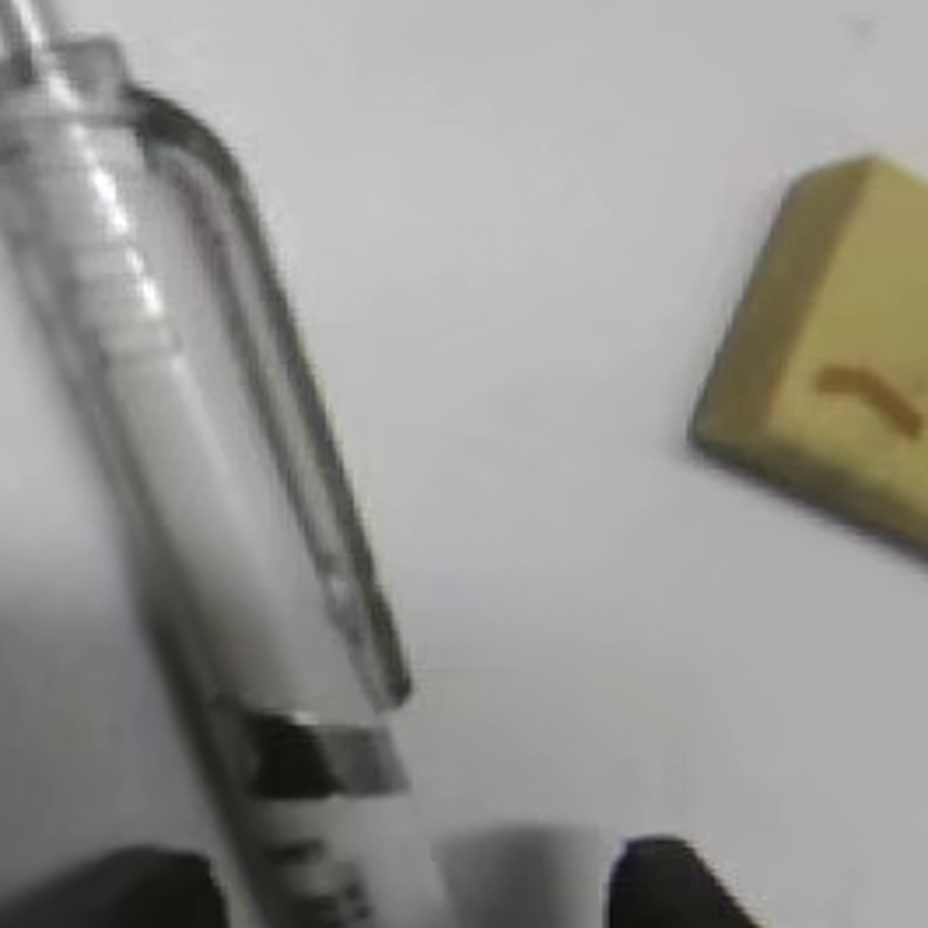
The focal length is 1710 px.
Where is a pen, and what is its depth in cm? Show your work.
Pixel: (229, 523)
Edges: (139, 583), (355, 502)
Apparent size = sqrt((355 - 139)^2 + (583 - 502)^2) = 231 px
Real size ≈ 1.5 cm
Distance = focal length * real size / apparent size = 1710 * 1.5 / 231 = 11.1 cm
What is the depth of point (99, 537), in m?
0.113
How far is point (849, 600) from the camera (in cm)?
12.6
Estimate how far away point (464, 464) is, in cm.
11.8
